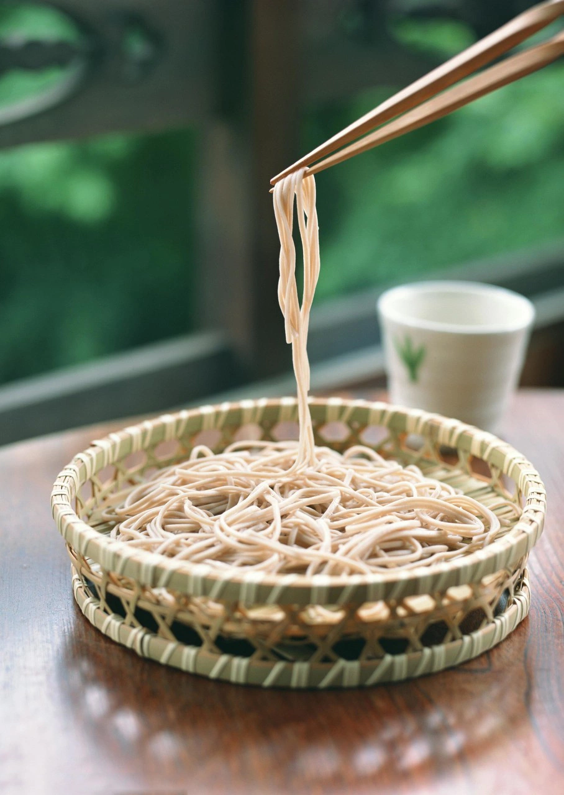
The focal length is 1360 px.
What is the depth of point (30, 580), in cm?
61.7
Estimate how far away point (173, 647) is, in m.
0.535
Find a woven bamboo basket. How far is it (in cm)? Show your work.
Pixel: (302, 605)
Edges: (71, 553), (525, 561)
Apparent span = sqrt((525 - 71)**2 + (561 - 553)**2) = 454 px
Physical span ~ 18.1 cm
Distance from the camera = focal length * physical span / apparent span = 1360 * 18.1 / 454 = 54.2 cm
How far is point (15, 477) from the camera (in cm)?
73.4
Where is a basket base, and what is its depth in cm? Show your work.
Pixel: (302, 669)
Edges: (85, 615), (512, 631)
Apparent span = sqrt((512 - 85)**2 + (631 - 615)**2) = 427 px
Physical span ~ 16.7 cm
Distance from the camera = focal length * physical span / apparent span = 1360 * 16.7 / 427 = 53.2 cm
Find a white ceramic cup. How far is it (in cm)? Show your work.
Pixel: (454, 346)
Edges: (377, 312), (519, 374)
Apparent span = sqrt((519 - 377)**2 + (374 - 312)**2) = 155 px
Physical span ~ 9.1 cm
Distance from the camera = focal length * physical span / apparent span = 1360 * 9.1 / 155 = 79.8 cm
